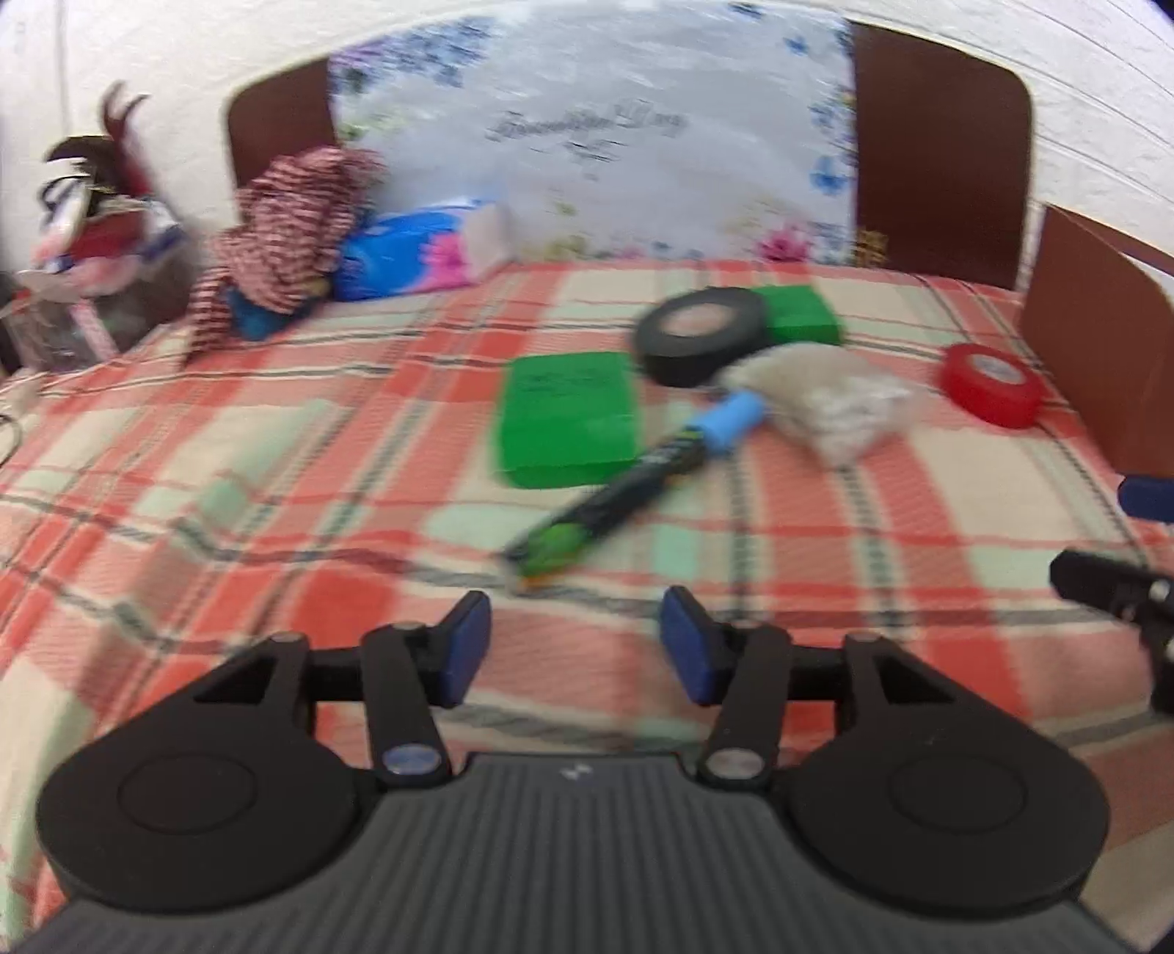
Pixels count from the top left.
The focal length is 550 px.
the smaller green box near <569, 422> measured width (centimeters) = 5.6
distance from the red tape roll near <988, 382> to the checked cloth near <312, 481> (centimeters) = 34.8
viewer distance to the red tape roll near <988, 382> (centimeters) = 23.2
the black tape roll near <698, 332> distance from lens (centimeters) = 26.4
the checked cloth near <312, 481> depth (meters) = 0.226
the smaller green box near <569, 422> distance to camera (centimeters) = 21.1
